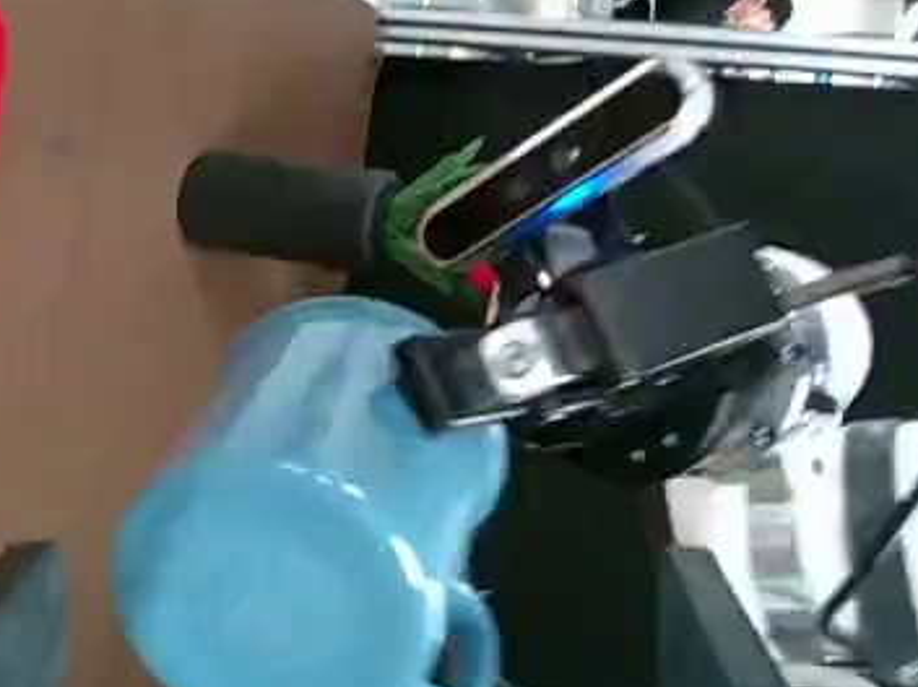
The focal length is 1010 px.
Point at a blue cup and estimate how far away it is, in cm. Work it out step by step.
Position in the image: (297, 602)
Edge pixels: (130, 512), (478, 525)
Span in pixels = sqrt((478 - 130)^2 + (525 - 512)^2) = 348 px
True span ≈ 10.2 cm
Depth = focal length * true span / span in pixels = 1010 * 10.2 / 348 = 29.6 cm
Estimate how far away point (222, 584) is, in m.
0.279
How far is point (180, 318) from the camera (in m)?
0.973
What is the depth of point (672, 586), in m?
0.133
